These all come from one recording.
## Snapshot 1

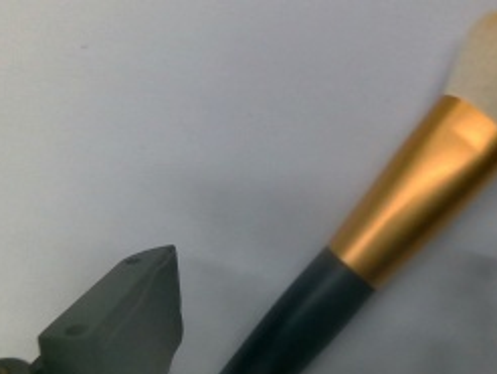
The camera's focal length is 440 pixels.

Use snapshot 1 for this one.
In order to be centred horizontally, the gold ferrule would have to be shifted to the left.
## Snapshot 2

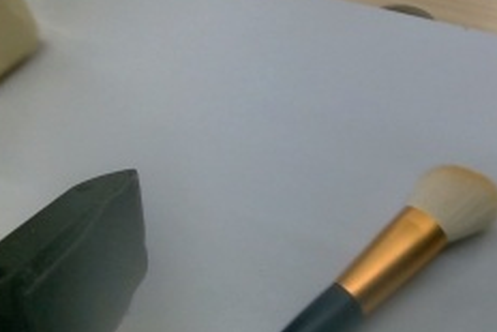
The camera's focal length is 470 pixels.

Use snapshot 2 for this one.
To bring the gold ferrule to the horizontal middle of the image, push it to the left.
